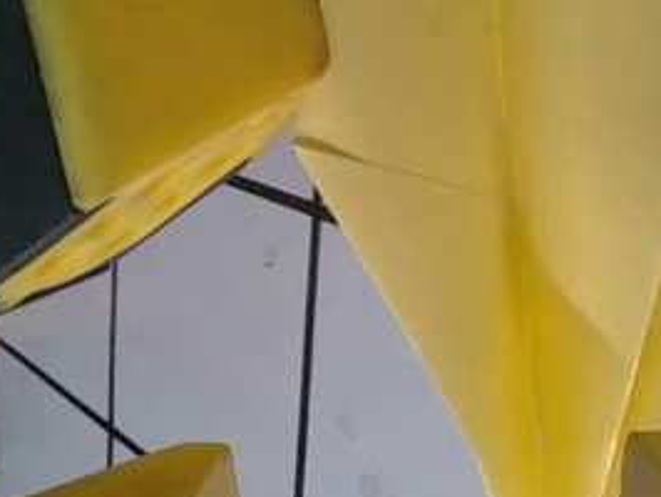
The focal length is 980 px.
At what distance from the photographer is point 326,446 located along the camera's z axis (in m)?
0.256

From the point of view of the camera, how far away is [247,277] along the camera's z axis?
0.893 ft

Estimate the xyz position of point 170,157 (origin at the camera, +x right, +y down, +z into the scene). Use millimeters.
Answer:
(-20, -12, 127)

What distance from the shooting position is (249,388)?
279 millimetres

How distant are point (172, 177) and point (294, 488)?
0.151 meters

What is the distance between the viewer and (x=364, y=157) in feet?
0.452

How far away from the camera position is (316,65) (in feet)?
0.442

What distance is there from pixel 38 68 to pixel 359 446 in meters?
0.147

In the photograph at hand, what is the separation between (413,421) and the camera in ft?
0.752

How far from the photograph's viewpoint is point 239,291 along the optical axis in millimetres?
276

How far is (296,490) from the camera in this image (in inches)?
10.55

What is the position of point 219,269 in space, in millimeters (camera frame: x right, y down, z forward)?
(-31, 5, 282)

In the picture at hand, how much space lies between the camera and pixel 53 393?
37.7 centimetres

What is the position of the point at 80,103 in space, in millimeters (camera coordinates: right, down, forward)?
(-31, -18, 122)

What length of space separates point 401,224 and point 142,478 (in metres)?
0.064
